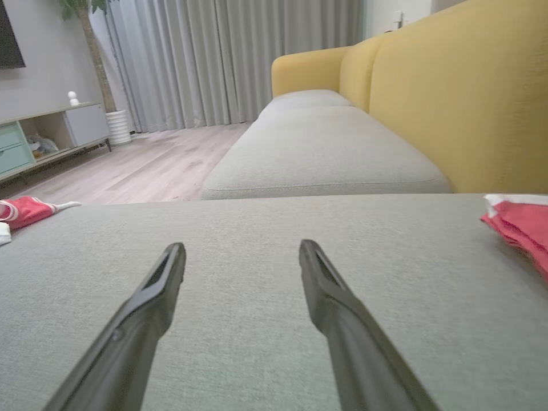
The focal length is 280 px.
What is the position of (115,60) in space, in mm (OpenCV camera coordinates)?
(-2076, -1903, 3575)

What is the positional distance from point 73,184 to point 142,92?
2236mm

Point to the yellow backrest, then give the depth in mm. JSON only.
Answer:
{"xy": [472, 103], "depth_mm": 604}

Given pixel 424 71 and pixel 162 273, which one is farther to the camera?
pixel 424 71

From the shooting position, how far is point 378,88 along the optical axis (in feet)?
4.541

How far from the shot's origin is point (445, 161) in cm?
69.6

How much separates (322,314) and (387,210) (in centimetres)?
33.1

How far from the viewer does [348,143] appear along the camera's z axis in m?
0.785

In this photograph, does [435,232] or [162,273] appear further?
[435,232]

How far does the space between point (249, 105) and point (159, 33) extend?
4.564 feet

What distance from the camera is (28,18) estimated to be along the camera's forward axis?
2312mm

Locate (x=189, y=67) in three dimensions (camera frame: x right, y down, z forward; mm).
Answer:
(-1066, -1746, 3580)

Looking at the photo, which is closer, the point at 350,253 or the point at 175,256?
the point at 175,256

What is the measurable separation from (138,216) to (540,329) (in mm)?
469

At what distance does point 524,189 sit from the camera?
1.774 ft

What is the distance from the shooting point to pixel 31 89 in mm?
2321

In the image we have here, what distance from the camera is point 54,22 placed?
2601 mm

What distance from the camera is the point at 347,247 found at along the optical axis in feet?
0.996
